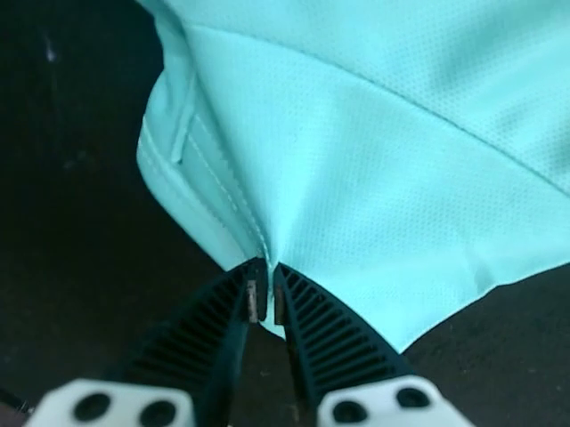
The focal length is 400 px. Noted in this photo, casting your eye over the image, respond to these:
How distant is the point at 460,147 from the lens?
128mm

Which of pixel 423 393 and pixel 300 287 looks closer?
pixel 423 393

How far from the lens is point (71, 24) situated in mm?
125

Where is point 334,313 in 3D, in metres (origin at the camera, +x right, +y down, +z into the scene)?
(0.014, 0.027, 0.103)

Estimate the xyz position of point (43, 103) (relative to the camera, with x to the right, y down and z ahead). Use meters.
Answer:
(-0.079, -0.035, 0.136)

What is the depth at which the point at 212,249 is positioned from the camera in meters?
0.150

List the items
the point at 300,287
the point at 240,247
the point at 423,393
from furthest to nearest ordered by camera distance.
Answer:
the point at 240,247
the point at 300,287
the point at 423,393

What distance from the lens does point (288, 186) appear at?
132 mm

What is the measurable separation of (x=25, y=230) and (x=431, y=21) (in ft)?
0.522

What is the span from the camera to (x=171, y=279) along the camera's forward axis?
0.541 feet

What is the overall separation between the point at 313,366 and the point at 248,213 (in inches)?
2.48

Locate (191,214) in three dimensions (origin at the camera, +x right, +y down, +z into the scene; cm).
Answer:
(-3.2, 0.3, 14.5)

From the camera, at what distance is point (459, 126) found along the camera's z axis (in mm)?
125

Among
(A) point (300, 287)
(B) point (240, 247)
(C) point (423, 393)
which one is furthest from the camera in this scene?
(B) point (240, 247)

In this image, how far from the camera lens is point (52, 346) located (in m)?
0.183

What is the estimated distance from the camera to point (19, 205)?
0.152 metres

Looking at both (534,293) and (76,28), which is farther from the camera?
(534,293)

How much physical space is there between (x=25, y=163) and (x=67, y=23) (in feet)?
0.170

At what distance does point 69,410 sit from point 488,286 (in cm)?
13.8

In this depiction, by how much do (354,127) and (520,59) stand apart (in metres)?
0.050

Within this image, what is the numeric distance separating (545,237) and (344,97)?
0.276ft

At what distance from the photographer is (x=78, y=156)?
0.469ft
